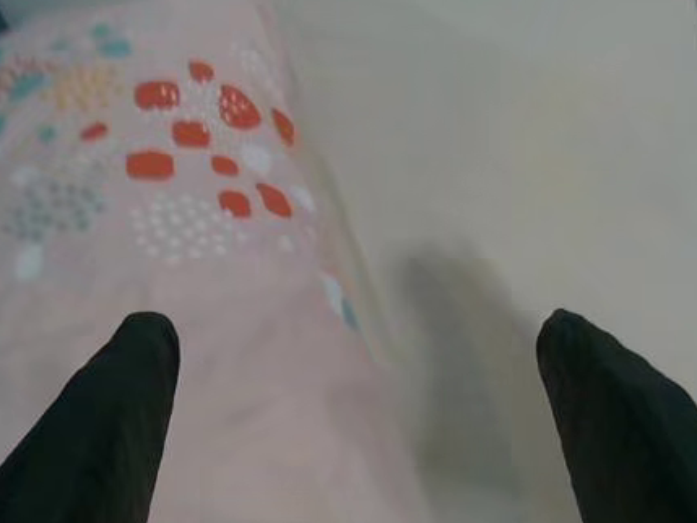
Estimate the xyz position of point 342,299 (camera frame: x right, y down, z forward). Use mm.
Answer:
(-4, 22, 388)

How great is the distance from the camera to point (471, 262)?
0.488m

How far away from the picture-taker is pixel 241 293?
0.338 m

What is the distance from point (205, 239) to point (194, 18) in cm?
25.0

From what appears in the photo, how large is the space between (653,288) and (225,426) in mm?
317

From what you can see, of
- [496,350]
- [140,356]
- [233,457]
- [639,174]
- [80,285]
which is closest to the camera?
[140,356]

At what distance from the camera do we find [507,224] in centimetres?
51.1

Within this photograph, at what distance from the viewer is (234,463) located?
10.89 inches

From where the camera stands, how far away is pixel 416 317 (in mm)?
459

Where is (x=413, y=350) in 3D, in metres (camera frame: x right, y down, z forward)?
(0.042, 0.058, 0.442)

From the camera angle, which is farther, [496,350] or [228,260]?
[496,350]

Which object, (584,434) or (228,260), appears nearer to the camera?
(584,434)

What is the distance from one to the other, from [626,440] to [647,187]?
493mm

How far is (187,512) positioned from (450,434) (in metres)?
0.186

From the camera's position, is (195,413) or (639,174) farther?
(639,174)

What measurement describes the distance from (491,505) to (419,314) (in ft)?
0.446

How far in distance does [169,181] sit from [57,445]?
0.324 m

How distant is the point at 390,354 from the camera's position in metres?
0.440

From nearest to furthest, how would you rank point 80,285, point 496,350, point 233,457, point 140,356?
point 140,356 → point 233,457 → point 80,285 → point 496,350

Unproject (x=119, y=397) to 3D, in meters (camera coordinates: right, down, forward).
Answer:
(-0.029, 0.017, 0.081)

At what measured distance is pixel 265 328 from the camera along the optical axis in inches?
12.92

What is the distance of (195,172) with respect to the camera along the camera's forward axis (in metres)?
0.390

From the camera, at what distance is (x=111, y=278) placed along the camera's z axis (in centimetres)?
32.8
